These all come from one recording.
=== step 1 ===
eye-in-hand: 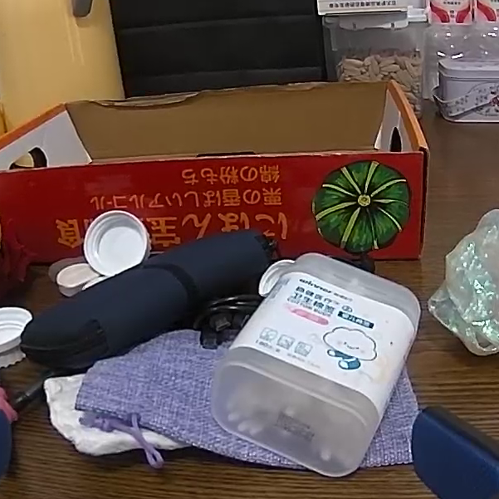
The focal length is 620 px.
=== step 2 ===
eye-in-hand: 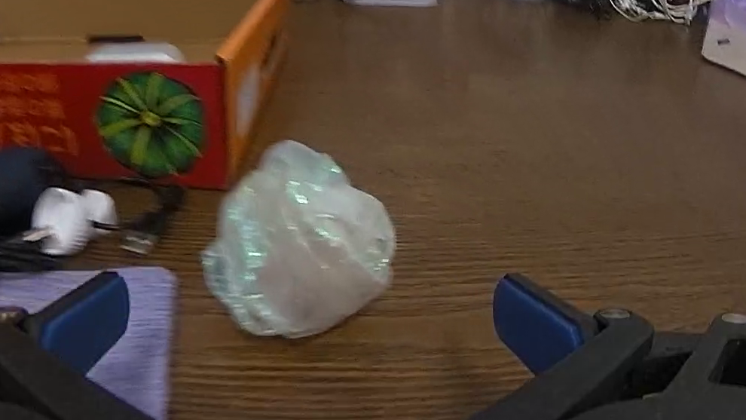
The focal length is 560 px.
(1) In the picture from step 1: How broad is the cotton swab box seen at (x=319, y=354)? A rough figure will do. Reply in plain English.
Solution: The estimated width of the cotton swab box seen at (x=319, y=354) is 61 millimetres.
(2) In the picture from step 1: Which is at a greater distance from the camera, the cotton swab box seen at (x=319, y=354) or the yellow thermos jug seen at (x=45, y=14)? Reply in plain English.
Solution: Of the pair the cotton swab box seen at (x=319, y=354) and the yellow thermos jug seen at (x=45, y=14), the one farther out is the yellow thermos jug.
